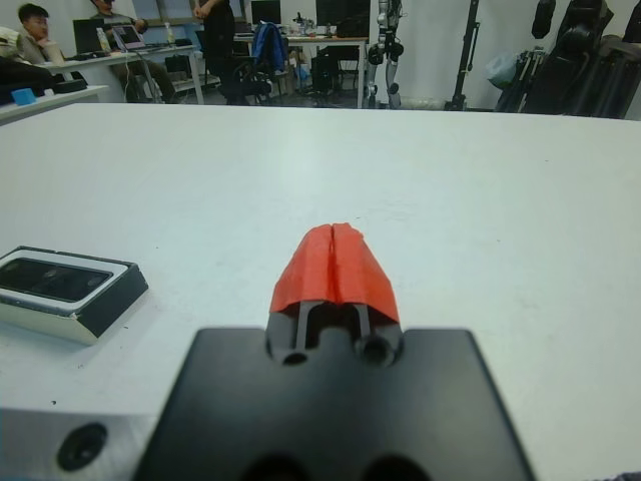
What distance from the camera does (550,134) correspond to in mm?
494

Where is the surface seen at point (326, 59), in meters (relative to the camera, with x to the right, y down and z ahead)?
(-0.039, -1.866, 2.783)

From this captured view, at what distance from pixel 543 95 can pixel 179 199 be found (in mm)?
1706

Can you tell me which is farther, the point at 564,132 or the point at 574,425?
the point at 564,132

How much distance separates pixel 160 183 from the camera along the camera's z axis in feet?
1.156

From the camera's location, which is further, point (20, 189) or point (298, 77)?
point (298, 77)

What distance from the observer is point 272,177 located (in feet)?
1.192

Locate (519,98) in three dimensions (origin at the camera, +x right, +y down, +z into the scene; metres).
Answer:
(1.192, -1.014, 1.870)

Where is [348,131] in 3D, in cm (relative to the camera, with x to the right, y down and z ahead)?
(3.1, -22.5, 52.6)

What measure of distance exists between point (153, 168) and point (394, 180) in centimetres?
31.2

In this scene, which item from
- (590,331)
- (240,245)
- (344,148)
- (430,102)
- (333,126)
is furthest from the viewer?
(430,102)

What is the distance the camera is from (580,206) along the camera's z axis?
0.954 feet

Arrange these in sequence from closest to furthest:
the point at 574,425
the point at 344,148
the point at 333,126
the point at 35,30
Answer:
the point at 574,425 < the point at 344,148 < the point at 333,126 < the point at 35,30

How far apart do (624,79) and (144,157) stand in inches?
85.15

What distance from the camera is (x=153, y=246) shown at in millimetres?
244

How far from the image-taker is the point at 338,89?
117.30 inches

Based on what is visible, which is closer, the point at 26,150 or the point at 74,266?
the point at 74,266

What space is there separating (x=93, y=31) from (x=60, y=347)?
101.70 inches

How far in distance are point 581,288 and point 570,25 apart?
1616 mm

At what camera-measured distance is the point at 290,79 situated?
290.1 cm

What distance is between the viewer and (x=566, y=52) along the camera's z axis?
1208 millimetres

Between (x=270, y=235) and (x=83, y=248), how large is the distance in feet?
0.496

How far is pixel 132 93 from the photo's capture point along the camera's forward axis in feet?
7.617
